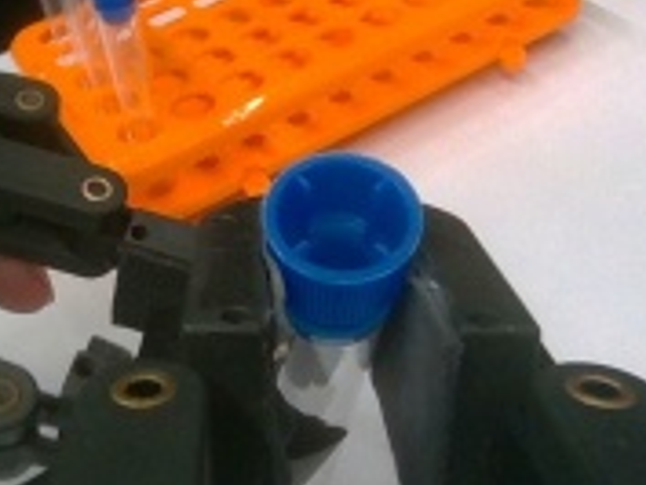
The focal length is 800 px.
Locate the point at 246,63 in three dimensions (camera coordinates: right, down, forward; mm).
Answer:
(-31, -71, 314)

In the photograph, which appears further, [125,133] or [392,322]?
[125,133]

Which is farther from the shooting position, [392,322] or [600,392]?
[392,322]

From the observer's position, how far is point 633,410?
2.73 inches

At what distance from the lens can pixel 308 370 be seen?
3.86 inches

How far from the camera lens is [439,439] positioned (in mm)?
79

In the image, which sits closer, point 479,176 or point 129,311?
point 129,311

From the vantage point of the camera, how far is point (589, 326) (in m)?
0.276

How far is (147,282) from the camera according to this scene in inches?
5.38

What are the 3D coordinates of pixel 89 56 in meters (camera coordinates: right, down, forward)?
(-0.083, -0.066, 0.274)

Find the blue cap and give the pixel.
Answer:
(341, 238)

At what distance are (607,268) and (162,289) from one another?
0.662 feet

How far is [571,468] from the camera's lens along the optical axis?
0.207 ft

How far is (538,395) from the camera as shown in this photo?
0.235 feet

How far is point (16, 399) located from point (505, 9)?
0.319 metres

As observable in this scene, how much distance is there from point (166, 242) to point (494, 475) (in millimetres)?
76

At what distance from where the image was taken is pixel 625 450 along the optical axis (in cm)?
6.4

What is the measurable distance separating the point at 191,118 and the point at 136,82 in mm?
32
